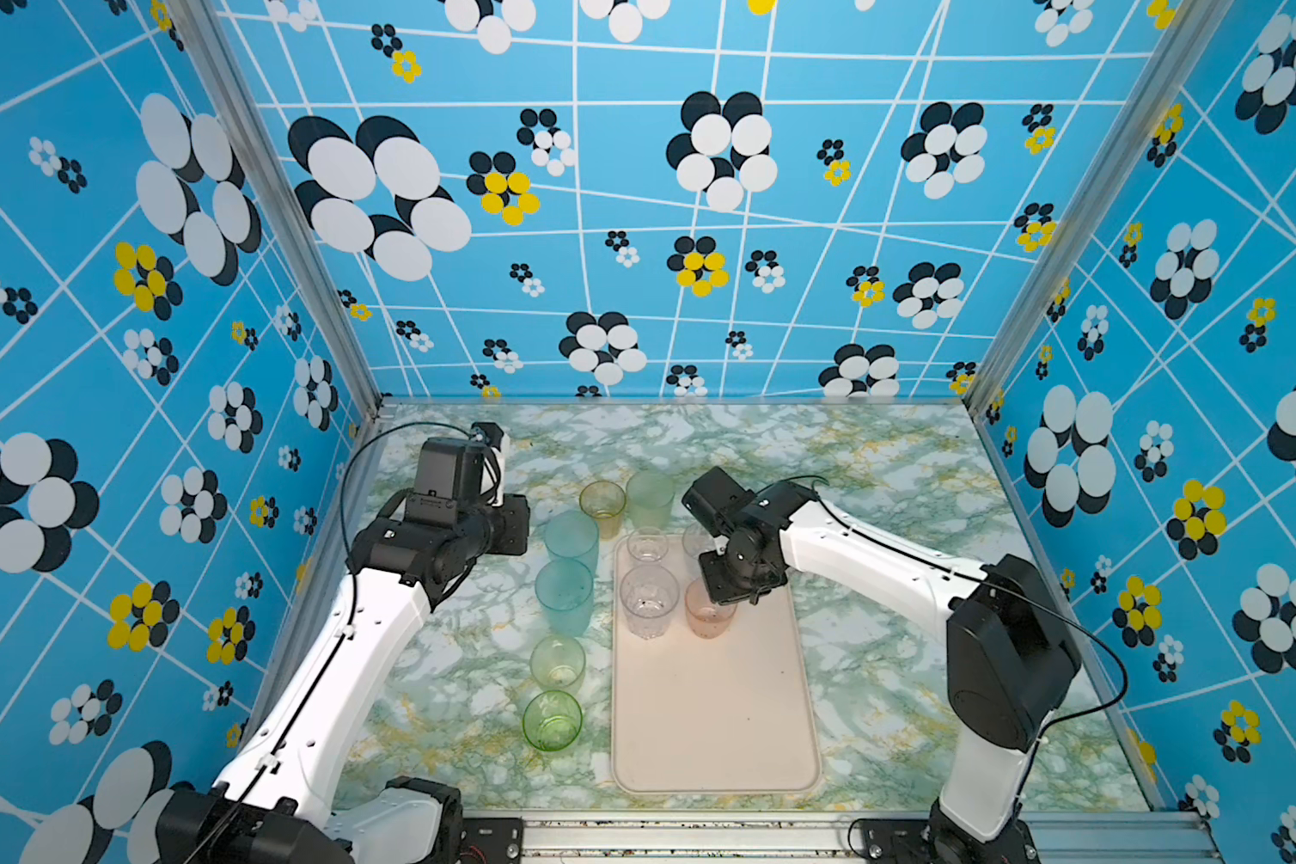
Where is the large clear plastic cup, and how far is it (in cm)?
(648, 597), 95.0 cm
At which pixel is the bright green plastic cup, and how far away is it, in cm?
(552, 720), 85.3 cm
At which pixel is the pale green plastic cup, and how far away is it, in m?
(556, 662), 0.897 m
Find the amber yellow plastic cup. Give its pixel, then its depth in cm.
(604, 500), 103.4 cm
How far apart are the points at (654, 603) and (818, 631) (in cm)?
24.6
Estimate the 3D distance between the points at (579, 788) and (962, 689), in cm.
50.4
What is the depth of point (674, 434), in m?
1.186
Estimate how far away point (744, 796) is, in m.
0.793
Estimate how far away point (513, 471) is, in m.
1.131
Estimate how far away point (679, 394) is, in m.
1.274
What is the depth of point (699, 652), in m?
0.913
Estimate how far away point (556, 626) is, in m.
0.939
